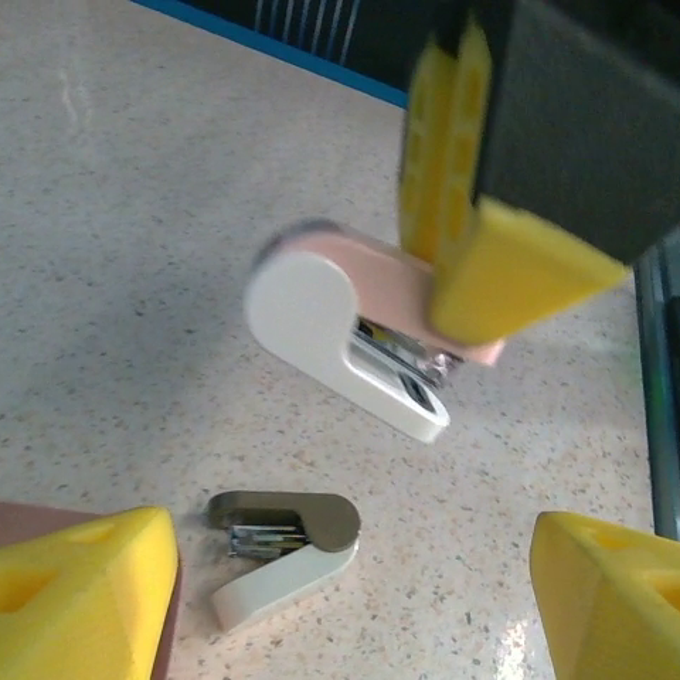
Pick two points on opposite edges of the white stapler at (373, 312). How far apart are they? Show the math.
Real span: about 3.6 cm
Endpoints: (329, 386), (409, 255)
Span in pixels = sqrt((409 - 329)^2 + (386 - 255)^2) = 153 px
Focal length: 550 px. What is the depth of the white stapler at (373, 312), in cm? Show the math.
Depth = focal length * real span / span in pixels = 550 * 3.6 / 153 = 12.9 cm
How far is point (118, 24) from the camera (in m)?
0.561
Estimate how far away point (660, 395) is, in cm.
38.2
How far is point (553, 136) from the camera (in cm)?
9.8
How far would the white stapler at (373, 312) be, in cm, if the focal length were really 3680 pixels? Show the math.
Depth = focal length * real span / span in pixels = 3680 * 3.6 / 153 = 86.6 cm
